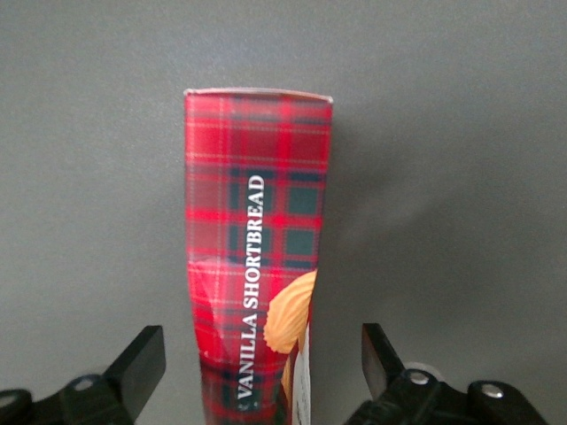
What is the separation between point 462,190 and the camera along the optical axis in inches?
7.50

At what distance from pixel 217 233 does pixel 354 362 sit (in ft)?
0.521

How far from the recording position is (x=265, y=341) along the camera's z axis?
108 mm

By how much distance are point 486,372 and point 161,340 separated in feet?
0.649

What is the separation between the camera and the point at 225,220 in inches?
3.92

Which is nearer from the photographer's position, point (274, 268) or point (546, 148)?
point (274, 268)

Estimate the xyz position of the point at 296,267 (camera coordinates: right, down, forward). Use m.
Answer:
(0.003, 0.015, 0.102)

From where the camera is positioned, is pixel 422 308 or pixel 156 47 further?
pixel 422 308

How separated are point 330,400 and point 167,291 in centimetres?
12.6

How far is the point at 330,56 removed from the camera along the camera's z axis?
6.98 inches

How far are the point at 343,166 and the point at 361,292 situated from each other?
0.251 ft

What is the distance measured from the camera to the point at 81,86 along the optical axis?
18.5 cm

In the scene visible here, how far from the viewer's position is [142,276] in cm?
20.8

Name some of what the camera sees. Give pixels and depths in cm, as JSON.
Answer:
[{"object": "tartan box", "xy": [257, 266], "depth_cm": 10.2}]

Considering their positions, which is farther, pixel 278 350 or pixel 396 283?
pixel 396 283

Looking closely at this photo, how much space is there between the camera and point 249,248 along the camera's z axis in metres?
0.101

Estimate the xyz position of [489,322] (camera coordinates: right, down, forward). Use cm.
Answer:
(12.4, 6.4, 20.8)

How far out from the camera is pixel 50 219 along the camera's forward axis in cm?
20.2
